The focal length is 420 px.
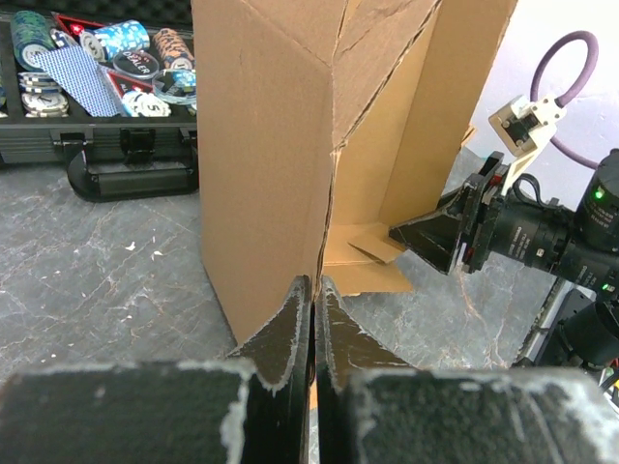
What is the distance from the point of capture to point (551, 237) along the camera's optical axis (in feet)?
1.113

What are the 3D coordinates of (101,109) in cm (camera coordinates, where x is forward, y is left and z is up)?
(43.6, 21.6, 12.7)

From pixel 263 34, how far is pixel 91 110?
33.0 centimetres

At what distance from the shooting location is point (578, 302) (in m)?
0.551

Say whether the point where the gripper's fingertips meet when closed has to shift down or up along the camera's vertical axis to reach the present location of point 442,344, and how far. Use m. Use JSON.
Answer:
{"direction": "down", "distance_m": 0.102}

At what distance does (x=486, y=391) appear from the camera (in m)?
0.031

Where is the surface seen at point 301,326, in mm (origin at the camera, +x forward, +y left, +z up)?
(97, 2, -22)

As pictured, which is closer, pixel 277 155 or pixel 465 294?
pixel 277 155

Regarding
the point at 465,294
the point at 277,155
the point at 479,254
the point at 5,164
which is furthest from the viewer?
the point at 465,294

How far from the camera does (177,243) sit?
42.3cm

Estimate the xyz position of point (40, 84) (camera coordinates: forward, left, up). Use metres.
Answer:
(0.436, 0.280, 0.153)

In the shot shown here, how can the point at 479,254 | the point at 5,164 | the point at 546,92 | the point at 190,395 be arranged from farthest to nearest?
the point at 546,92
the point at 5,164
the point at 479,254
the point at 190,395

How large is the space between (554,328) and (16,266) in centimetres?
57.8

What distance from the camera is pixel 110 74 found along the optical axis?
45.7cm

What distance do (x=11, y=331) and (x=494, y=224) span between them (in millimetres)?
397

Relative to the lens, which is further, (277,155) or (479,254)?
(479,254)

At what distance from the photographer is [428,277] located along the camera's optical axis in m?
0.506

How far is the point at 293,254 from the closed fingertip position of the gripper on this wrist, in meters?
0.040

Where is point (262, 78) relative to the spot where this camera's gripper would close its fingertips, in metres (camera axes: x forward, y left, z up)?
(0.031, 0.022, 0.085)

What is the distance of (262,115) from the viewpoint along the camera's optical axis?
7.44 inches

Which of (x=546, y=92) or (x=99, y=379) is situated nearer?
(x=99, y=379)

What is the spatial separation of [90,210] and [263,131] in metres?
0.296

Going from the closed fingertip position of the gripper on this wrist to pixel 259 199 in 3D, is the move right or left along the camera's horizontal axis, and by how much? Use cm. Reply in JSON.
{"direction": "left", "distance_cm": 2.7}

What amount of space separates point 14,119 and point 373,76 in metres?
0.387

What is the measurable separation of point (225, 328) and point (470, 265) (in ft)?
0.765

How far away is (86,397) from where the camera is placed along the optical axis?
0.031 m

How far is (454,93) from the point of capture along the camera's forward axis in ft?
1.185
